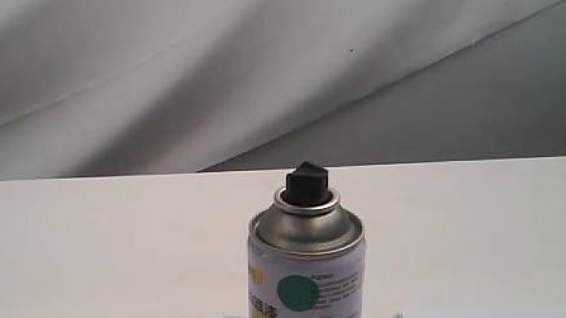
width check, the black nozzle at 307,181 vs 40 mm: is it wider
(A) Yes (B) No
(B)
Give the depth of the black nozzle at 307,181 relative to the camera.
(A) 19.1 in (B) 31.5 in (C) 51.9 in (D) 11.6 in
(D)
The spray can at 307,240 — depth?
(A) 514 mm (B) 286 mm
(B)
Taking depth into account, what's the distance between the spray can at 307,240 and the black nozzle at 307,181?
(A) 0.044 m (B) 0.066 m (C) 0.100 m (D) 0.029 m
(D)
